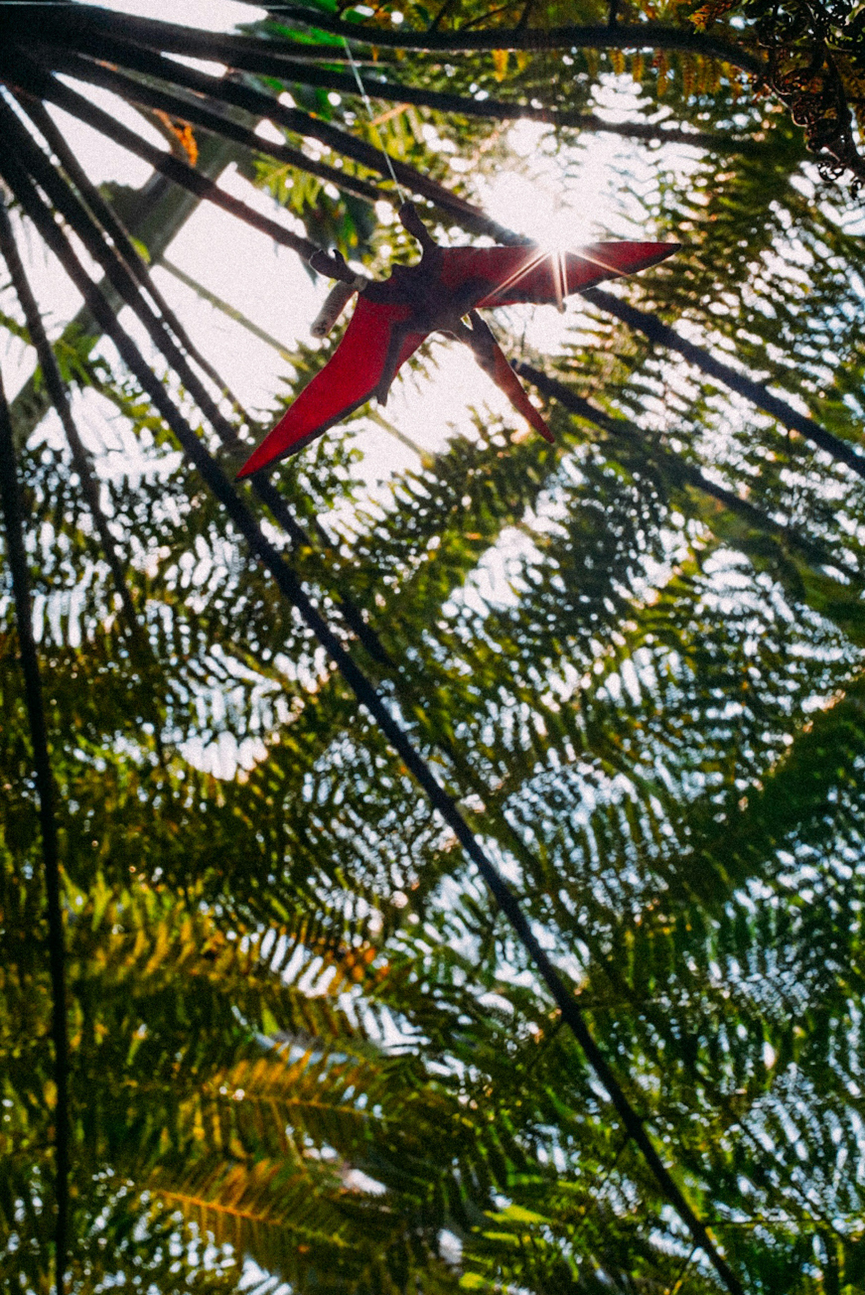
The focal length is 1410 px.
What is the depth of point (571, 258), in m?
0.77
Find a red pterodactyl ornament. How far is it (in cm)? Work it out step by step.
Position in the image: (431, 312)
Edge pixels: (237, 475), (676, 246)
Size in the image = √((676 − 237)² + (475 − 246)²) = 495 px
True size ≈ 26.7 cm
Distance = focal length × true size / size in the image = 1410 × 26.7 / 495 = 76.1 cm
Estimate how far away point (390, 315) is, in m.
0.76
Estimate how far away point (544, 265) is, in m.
0.78
